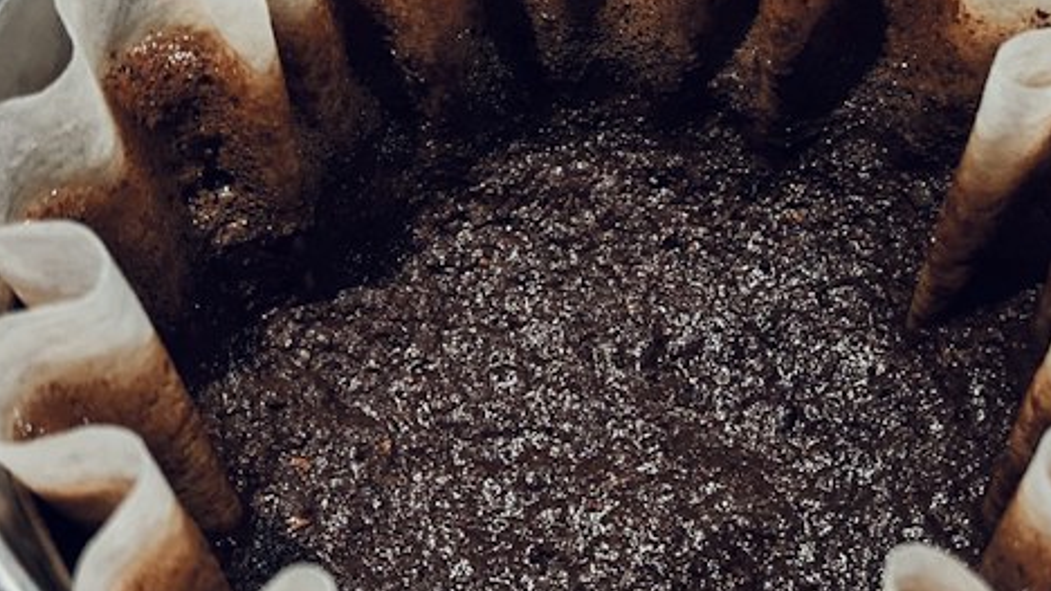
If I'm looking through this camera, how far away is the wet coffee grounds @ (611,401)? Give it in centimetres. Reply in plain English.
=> The distance from the camera to the wet coffee grounds @ (611,401) is 32.1cm.
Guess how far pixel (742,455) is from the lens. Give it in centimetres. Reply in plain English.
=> From the lens, pixel (742,455) is about 31.7cm away.
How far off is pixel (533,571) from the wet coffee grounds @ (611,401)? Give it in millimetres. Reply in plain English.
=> The segment joining the wet coffee grounds @ (611,401) and pixel (533,571) has a length of 17mm.
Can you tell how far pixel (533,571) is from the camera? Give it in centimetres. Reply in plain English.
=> Along the camera's viewing axis, pixel (533,571) is 31.4cm out.
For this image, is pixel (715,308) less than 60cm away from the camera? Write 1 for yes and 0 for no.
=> 1
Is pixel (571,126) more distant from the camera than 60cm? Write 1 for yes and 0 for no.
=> 0
